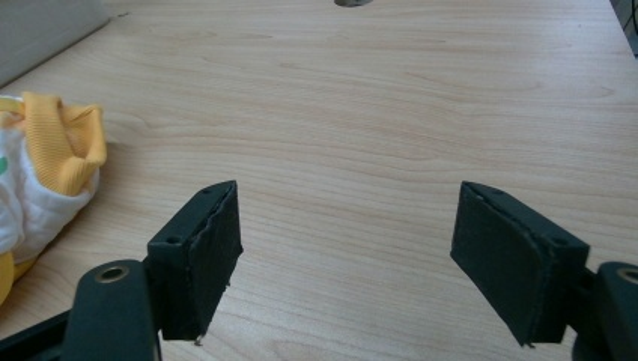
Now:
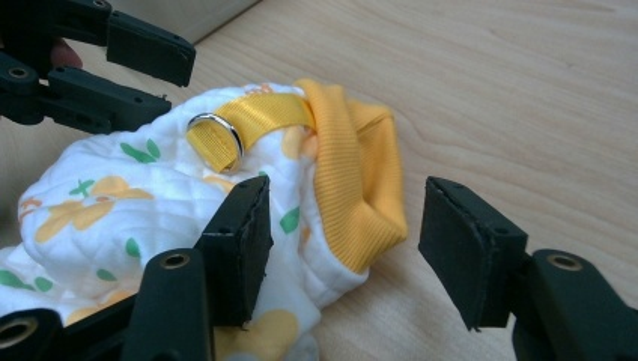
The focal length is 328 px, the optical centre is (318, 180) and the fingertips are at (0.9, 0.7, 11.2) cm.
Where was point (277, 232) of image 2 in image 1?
out of view
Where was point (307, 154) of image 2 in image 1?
[17, 129]
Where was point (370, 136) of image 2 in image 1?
[84, 122]
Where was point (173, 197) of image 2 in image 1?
out of view
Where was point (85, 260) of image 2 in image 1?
out of view
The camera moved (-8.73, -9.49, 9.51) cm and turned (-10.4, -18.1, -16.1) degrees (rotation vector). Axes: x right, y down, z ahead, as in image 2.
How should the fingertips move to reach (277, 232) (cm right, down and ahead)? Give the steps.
Same point in image 1: out of view, so can't triangulate
Depth by eye ≈ 11.3 cm
Right of the camera = (x − centre x) × depth ÷ focal length = (277 − 318) × 11.3 ÷ 328 = -1.4 cm
Down from the camera = (y − centre y) × depth ÷ focal length = (232 − 180) × 11.3 ÷ 328 = 1.8 cm
Offset = (right, down, depth) − fingertips = (-1.4, 1.8, 11.3) − (0.9, 0.7, 11.2) = (-2.3, 1.1, 0.1) cm
Is that point where the fingertips would close? maybe
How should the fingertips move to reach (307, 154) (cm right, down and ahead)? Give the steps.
Same point in image 1: (17, 129)
Lens distortion: small
With the camera's turn undone = (17, 129) rotated by (10.4, 18.1, 16.1) degrees = (185, 23)
Shift in y = 23 − 154 = -131 px
Pixels from centre = 23 − 180 = -157 px
Depth = (focal length × move down − pixels from centre × move ahead) ÷ shift = (328 × (-9.49) − (-157) × 9.51) ÷ (-131) = (-3112.72 − (-1493.07)) ÷ (-131) = -1619.65 ÷ (-131) = 12.4 cm
Right of the camera = (x − centre x) × depth ÷ focal length = (307 − 318) × 12.4 ÷ 328 = -0.4 cm
Down from the camera = (y − centre y) × depth ÷ focal length = (154 − 180) × 12.4 ÷ 328 = -1.0 cm
Offset = (right, down, depth) − fingertips = (-0.4, -1.0, 12.4) − (0.9, 0.7, 11.2) = (-1.3, -1.7, 1.2) cm
Is that point where the fingertips would close? no
